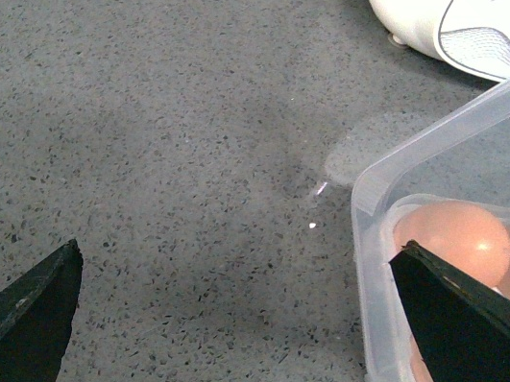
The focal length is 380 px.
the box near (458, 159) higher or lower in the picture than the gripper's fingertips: Higher.
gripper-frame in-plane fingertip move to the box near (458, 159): Right by 6 inches and down by 2 inches.
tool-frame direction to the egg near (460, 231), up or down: Down.
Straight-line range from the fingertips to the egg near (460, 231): 4 inches.
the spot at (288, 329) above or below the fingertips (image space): Below.
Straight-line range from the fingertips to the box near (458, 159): 9 inches.
